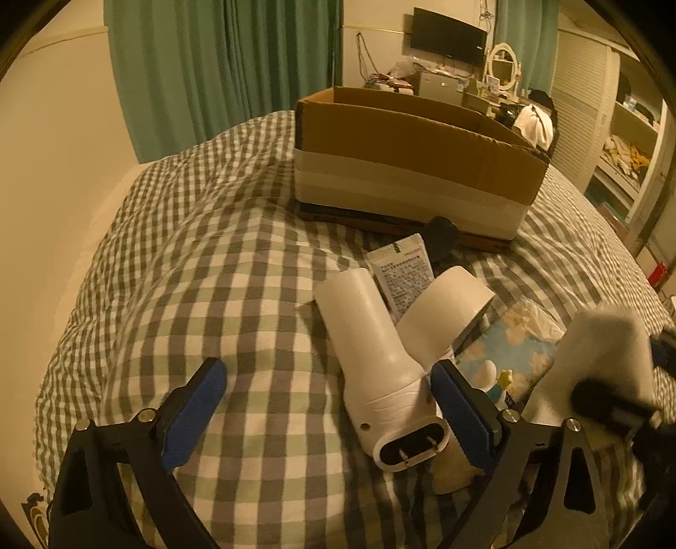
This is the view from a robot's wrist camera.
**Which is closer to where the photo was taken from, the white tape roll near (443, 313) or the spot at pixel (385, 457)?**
the spot at pixel (385, 457)

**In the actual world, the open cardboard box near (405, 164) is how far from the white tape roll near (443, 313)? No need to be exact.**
approx. 5 in

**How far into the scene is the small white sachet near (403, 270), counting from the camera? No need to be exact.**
approx. 5 in

